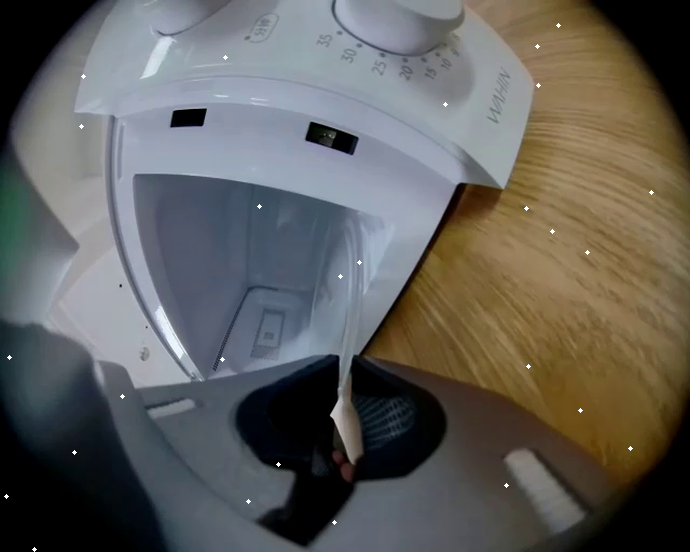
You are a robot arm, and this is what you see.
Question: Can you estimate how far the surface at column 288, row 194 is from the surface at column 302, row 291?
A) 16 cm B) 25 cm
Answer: B

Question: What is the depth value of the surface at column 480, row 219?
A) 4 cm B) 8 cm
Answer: B

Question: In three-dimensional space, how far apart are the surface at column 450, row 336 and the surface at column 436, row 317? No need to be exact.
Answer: 2 cm.

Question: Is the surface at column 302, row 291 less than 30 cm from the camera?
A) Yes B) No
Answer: B

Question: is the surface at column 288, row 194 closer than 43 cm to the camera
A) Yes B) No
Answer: A

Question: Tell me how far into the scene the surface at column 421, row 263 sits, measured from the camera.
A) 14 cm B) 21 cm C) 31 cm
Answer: A

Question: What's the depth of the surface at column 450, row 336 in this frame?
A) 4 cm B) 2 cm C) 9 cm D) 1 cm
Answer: C

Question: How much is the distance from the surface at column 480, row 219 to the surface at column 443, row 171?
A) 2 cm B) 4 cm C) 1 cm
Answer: B

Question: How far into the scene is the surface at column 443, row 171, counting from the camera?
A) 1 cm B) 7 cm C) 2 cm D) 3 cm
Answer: B

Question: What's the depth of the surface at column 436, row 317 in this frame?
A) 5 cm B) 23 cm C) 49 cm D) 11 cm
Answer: D

